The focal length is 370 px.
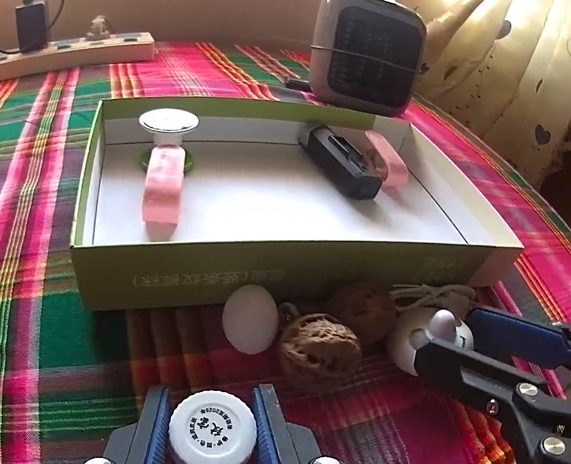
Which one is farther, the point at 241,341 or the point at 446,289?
the point at 446,289

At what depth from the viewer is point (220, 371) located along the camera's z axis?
0.428ft

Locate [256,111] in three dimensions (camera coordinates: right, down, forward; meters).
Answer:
(-0.018, -0.085, 0.253)

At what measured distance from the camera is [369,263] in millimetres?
158

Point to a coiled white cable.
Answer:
[433, 293]

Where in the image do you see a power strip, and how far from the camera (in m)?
(56, 57), 0.352 m

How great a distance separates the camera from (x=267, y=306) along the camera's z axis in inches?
5.16

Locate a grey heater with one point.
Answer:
[367, 51]

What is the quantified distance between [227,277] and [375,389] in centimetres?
7.6

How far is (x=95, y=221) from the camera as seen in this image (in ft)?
0.554

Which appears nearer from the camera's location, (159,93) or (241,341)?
(241,341)

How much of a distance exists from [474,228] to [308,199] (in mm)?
119

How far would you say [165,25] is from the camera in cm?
53.9

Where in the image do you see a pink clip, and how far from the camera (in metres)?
(163, 190), 0.167 metres

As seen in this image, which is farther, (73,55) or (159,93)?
(73,55)

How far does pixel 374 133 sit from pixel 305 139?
5.5cm

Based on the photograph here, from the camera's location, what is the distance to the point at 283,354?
0.123 metres

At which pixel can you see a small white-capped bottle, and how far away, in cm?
(213, 435), 9.4 cm

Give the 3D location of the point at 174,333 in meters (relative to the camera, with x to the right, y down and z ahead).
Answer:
(-0.044, 0.040, 0.138)

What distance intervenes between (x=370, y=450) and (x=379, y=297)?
61 millimetres

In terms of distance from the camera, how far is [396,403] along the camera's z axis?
13.9cm

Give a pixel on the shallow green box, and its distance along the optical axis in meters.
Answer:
[288, 278], 0.148 meters

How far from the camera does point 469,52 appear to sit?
62.7cm
